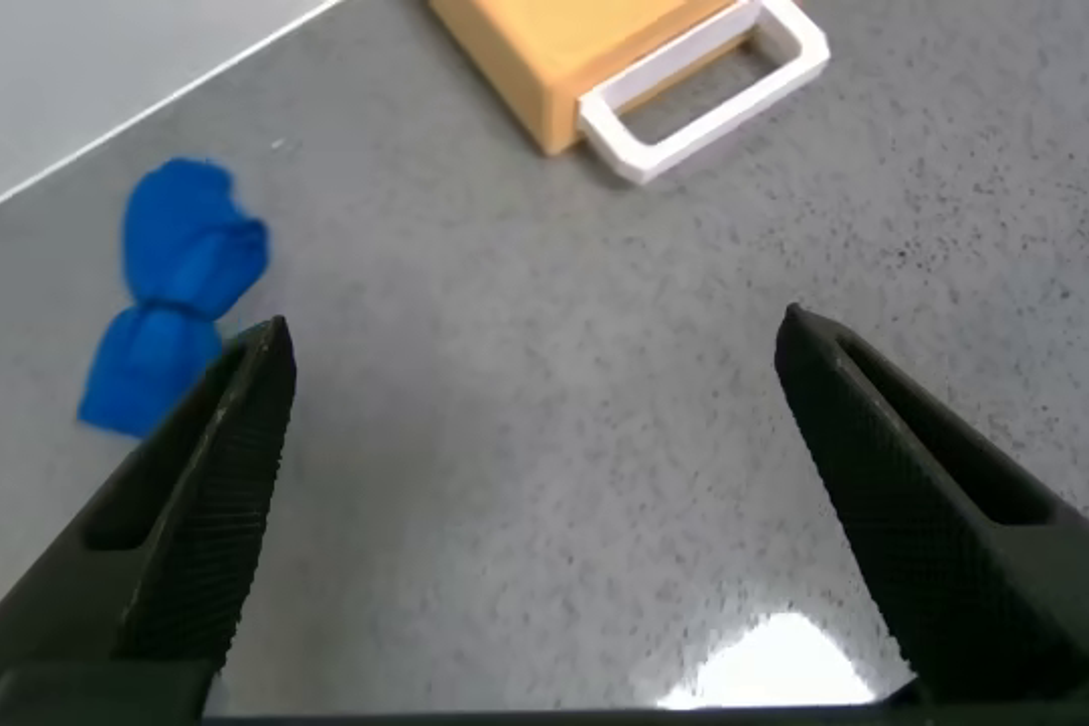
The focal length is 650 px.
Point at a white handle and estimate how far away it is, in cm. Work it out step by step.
Position in the image: (789, 39)
Edge pixels: (675, 38), (731, 129)
Span in pixels = √((731 - 675)² + (129 - 38)²) = 107 px
Actual span ≈ 6.3 cm
Distance from the camera = focal length × actual span / span in pixels = 650 × 6.3 / 107 = 38.3 cm
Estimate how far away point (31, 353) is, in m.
0.42
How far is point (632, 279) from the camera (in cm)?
39.7
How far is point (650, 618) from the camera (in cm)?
34.4
